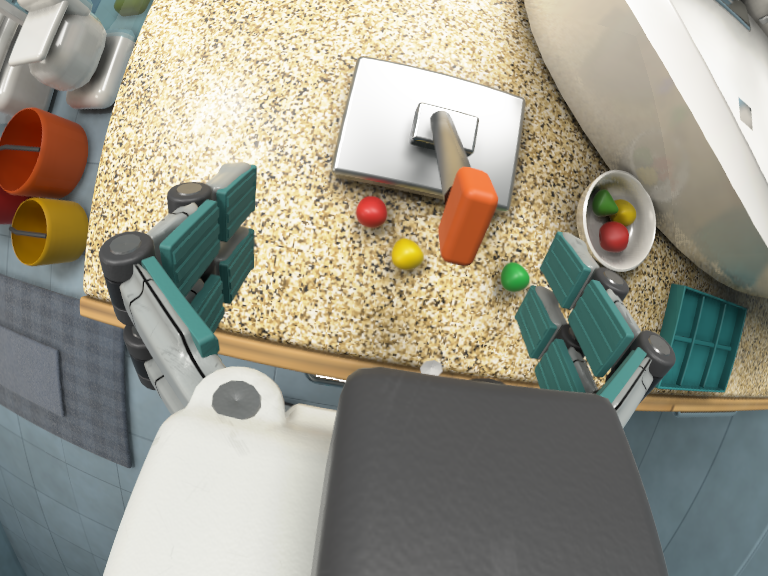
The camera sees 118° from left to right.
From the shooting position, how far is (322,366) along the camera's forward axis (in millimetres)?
298

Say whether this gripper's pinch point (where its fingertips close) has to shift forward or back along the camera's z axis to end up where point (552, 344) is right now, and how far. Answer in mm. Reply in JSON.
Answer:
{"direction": "back", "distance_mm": 19}

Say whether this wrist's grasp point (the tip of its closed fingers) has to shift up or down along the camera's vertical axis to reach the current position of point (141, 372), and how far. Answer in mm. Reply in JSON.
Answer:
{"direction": "down", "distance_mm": 42}

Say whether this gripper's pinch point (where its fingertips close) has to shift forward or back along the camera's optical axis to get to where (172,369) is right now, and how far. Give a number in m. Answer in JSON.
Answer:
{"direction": "back", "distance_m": 0.089}

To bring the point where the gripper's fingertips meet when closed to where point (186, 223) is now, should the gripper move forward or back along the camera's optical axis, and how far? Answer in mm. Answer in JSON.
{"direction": "back", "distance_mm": 60}

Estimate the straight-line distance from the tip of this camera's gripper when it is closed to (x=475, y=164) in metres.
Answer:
0.151

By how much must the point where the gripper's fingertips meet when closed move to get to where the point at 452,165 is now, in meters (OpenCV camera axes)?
(0.024, -0.039, 0.012)

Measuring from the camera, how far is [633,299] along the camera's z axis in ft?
1.021

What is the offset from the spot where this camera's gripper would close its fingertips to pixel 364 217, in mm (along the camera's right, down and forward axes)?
(-21, -34, 116)

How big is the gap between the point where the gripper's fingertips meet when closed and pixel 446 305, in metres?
0.159

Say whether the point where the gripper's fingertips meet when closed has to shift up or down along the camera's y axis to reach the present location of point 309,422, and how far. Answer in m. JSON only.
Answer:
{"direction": "down", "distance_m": 0.038}

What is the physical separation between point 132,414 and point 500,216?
1.535m

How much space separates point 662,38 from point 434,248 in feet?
0.765

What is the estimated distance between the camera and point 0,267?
42.11 inches

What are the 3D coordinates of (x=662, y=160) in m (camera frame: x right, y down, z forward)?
(0.212, -0.097, 0.217)

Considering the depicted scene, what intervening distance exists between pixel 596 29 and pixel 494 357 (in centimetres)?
27.6

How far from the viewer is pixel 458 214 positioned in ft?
0.426

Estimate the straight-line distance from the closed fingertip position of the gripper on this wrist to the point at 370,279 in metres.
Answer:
0.144

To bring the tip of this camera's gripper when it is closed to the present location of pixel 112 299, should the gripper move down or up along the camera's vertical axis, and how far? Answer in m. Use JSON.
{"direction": "down", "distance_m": 0.020}

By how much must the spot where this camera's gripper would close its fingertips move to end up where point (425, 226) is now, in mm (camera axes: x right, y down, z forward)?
(26, -32, 141)
